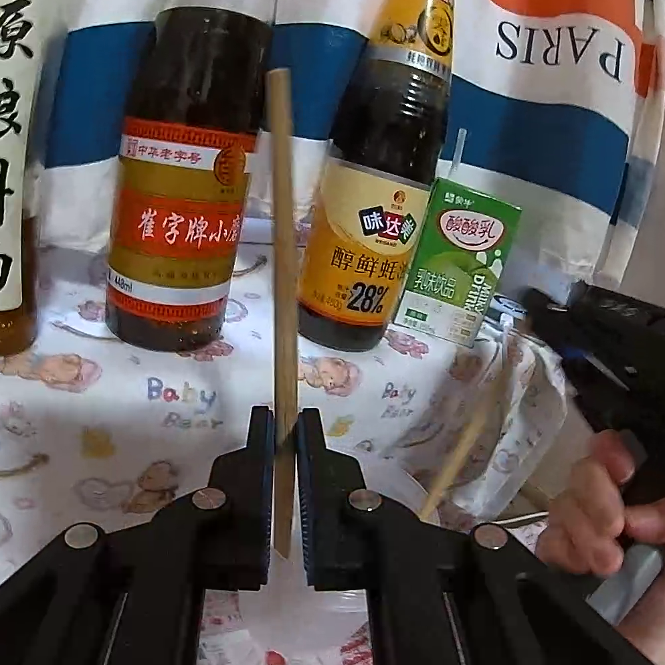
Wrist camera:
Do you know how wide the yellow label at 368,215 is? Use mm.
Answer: About 55 mm.
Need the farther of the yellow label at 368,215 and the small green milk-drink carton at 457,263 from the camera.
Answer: The small green milk-drink carton.
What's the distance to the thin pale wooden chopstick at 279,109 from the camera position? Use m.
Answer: About 0.122 m.
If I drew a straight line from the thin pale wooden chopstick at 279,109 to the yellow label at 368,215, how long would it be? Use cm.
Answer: About 8.7 cm.
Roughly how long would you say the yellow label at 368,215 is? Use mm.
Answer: About 80 mm.
